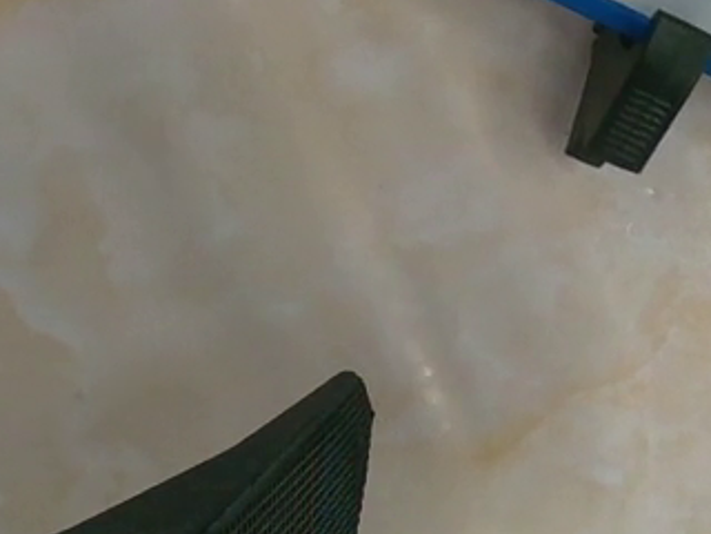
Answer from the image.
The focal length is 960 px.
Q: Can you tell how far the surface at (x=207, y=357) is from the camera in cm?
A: 20.6
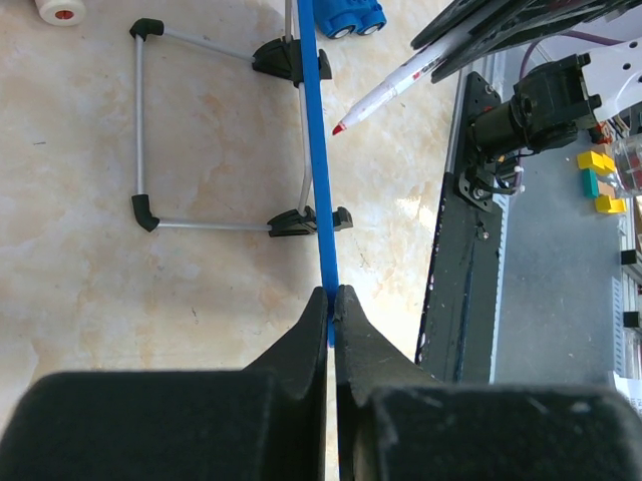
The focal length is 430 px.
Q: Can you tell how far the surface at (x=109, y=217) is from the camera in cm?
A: 28.7
